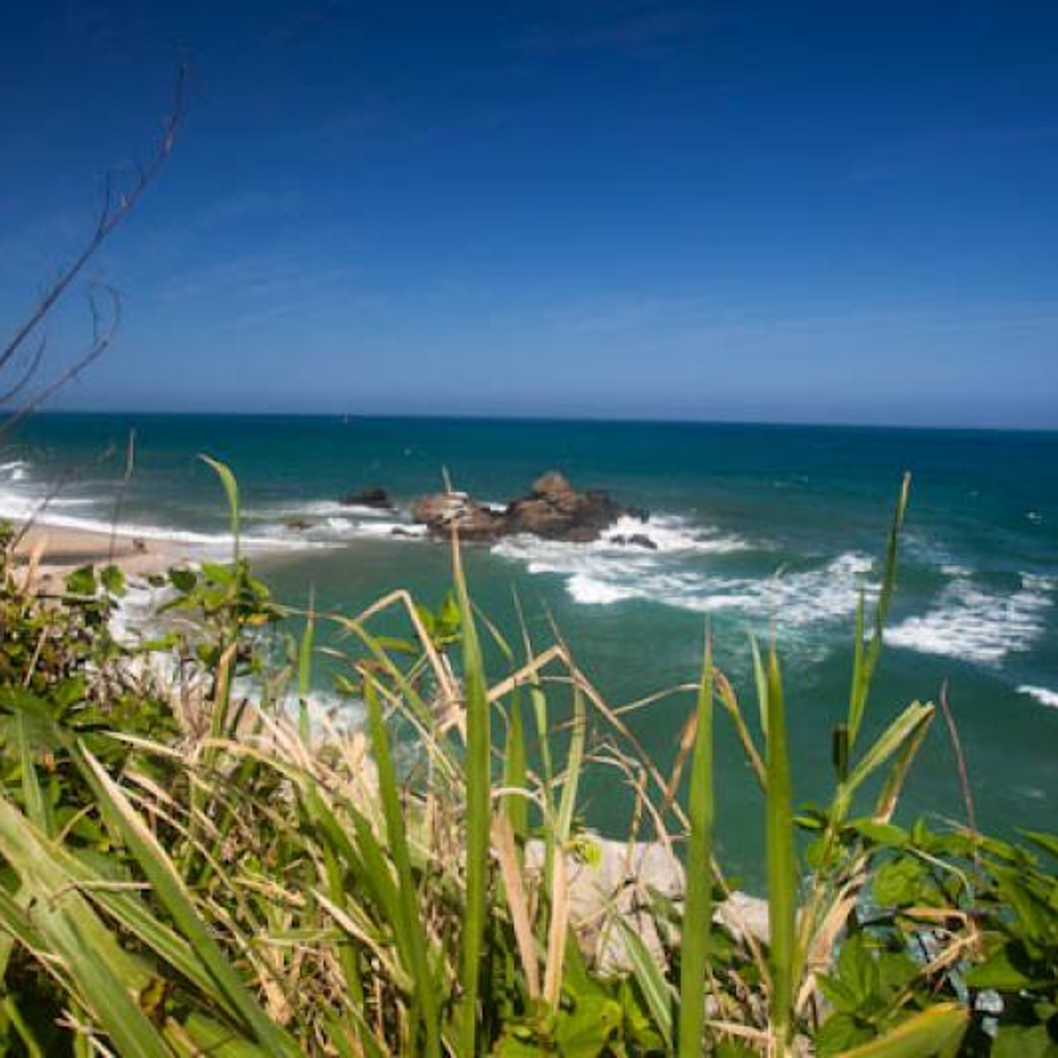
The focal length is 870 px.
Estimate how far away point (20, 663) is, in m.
0.904
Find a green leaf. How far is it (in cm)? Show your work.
Location: (697, 872)
Edge pixels: (689, 1051), (709, 642)
Size in the image = √((709 − 689)² + (1051 − 642)²) = 409 px
True size ≈ 36.0 cm
Distance from the camera = focal length × true size / size in the image = 870 × 36.0 / 409 = 76.6 cm
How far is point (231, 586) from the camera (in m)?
0.923
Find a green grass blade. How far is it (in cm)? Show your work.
Location: (475, 808)
Edge pixels: (459, 542), (475, 1051)
Size in the image = √((475 − 459)² + (1051 − 542)²) = 509 px
True size ≈ 45.0 cm
Distance from the camera = focal length × true size / size in the image = 870 × 45.0 / 509 = 76.9 cm
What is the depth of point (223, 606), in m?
0.921
